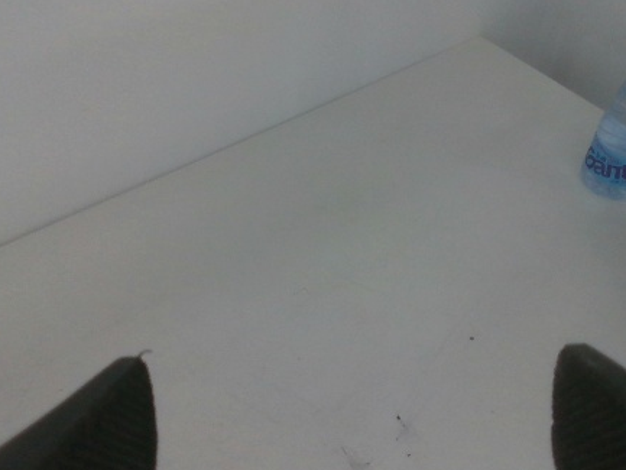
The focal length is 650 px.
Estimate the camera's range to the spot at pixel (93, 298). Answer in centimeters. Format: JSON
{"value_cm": 61}

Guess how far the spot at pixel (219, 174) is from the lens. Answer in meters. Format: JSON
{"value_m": 0.73}

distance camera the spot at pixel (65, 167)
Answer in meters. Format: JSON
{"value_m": 0.64}

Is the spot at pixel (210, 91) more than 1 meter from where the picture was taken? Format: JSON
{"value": false}

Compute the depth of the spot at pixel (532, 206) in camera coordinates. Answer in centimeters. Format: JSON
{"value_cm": 68}

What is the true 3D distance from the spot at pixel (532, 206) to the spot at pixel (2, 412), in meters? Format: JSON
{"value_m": 0.53}

